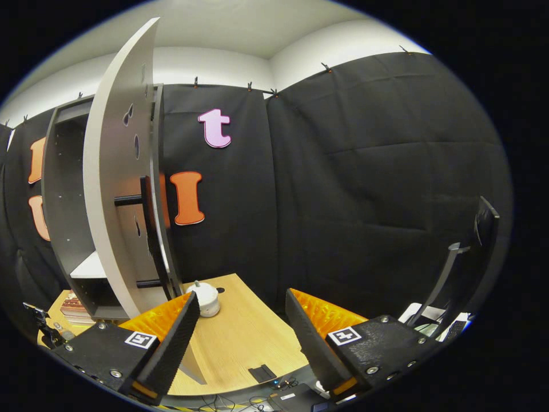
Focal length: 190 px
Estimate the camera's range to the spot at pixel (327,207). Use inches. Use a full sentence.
From the look of it, the spot at pixel (327,207) is 17.0 inches from the camera.
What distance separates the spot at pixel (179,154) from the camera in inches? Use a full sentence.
Measured from the camera, the spot at pixel (179,154) is 15.3 inches away.
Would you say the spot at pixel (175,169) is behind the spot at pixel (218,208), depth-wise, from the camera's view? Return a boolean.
False
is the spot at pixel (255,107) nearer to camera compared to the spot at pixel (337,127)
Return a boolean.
False
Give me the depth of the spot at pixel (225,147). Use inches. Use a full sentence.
The camera sees the spot at pixel (225,147) at a depth of 18.0 inches.
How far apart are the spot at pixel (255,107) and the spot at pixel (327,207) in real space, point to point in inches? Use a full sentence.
From the spot at pixel (255,107) to the spot at pixel (327,207) it is 16.0 inches.
